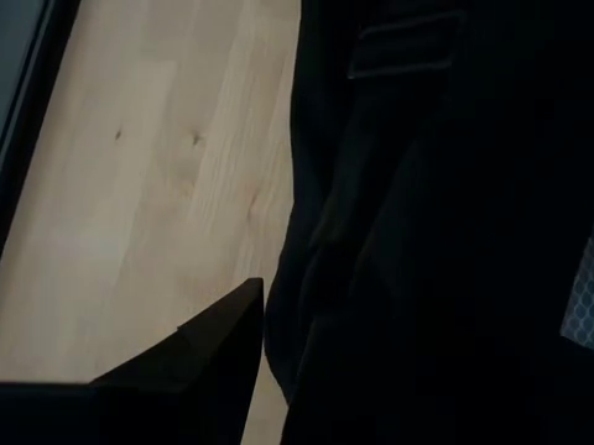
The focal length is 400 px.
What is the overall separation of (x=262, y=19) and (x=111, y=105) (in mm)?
135

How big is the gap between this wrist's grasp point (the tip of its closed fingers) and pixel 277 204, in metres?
0.135

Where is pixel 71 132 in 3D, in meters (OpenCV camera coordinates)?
(-0.183, -0.073, 0.324)

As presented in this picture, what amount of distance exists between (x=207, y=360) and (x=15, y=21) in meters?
2.670

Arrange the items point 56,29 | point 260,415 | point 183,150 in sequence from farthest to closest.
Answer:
1. point 56,29
2. point 183,150
3. point 260,415

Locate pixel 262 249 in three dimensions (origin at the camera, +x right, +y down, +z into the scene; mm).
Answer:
(-20, 16, 236)

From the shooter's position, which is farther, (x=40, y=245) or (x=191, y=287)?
(x=40, y=245)

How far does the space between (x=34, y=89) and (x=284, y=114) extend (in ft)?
0.761

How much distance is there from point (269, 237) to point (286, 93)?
0.092 meters

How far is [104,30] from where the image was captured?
33.5 centimetres

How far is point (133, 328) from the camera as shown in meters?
0.260

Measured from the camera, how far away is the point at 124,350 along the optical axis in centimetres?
25.9

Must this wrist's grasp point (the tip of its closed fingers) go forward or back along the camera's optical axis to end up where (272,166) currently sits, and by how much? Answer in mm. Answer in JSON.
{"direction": "forward", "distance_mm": 136}

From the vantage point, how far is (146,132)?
0.957 ft

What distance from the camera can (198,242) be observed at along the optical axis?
25.4 centimetres

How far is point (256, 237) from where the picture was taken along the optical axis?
23.9cm

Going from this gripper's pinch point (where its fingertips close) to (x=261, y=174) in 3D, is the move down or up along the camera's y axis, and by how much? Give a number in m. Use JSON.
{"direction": "up", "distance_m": 0.050}

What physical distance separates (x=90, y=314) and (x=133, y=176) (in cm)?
10.1

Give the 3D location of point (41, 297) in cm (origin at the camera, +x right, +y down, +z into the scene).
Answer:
(-19.1, 5.6, 29.8)

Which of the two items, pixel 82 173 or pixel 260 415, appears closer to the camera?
pixel 260 415

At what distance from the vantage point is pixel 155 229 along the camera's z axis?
0.269m

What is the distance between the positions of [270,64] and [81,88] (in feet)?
0.574

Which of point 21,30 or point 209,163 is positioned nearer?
point 209,163

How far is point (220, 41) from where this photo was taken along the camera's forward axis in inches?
11.14

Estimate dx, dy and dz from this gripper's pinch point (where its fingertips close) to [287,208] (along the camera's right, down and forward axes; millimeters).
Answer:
(-16, -29, 126)

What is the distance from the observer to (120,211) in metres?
0.285

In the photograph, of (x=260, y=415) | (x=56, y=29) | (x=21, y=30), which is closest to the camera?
(x=260, y=415)
